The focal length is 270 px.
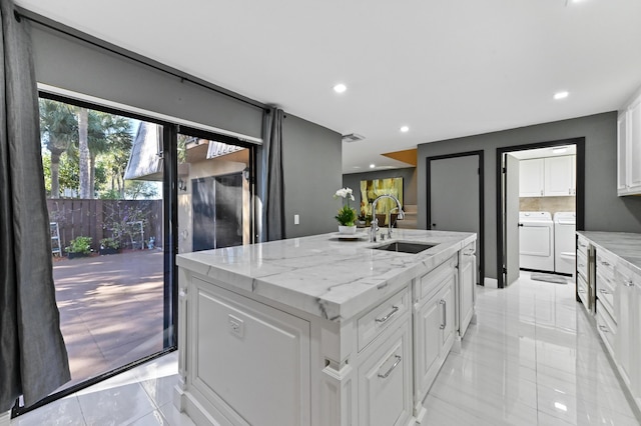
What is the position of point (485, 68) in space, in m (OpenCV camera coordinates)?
(1.35, -1.19, 2.21)

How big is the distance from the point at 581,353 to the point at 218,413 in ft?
9.13

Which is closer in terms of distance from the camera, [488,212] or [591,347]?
[591,347]

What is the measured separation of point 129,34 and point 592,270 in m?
4.41

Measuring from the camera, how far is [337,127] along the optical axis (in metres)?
3.86

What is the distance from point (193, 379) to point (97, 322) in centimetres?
105

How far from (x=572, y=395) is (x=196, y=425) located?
2.30 meters

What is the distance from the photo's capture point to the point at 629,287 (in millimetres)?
1577

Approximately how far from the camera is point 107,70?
6.36 ft

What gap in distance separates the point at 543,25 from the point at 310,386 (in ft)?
8.02

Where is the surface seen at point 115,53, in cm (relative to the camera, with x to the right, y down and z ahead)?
(-149, -116, 196)

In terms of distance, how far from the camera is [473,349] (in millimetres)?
2281

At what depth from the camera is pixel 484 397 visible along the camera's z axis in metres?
1.71

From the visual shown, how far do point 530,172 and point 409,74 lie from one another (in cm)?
429

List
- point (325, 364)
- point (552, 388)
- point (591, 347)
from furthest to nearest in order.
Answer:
point (591, 347) > point (552, 388) > point (325, 364)

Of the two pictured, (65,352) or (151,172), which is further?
(151,172)

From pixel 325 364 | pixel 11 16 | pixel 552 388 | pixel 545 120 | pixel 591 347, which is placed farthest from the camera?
pixel 545 120

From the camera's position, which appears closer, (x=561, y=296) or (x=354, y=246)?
(x=354, y=246)

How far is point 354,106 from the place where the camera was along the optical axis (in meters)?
3.07

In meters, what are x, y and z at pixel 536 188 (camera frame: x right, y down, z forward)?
(4.04, -0.46, 5.05)

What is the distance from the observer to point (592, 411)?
158cm

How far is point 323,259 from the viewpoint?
1.54 m

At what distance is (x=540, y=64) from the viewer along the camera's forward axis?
2168 millimetres
